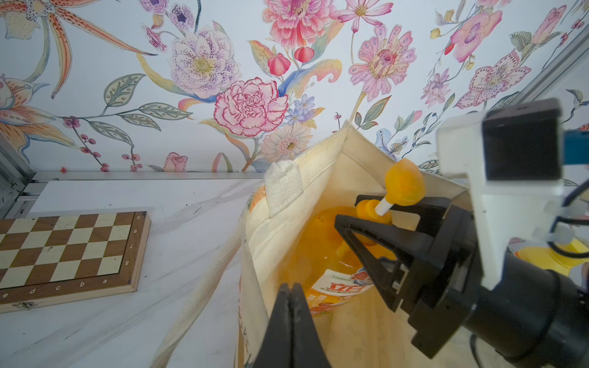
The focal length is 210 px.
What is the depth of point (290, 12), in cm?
33.9
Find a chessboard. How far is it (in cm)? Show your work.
Pixel: (68, 258)
Edge pixels: (71, 215), (77, 300)
Apparent size = √((77 - 71)² + (300 - 215)²) = 85 px
True size ≈ 12.7 cm
Depth = focal length · true size / apparent size = 210 · 12.7 / 85 = 31.4 cm
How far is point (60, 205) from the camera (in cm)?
37.4
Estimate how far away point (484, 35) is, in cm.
45.3
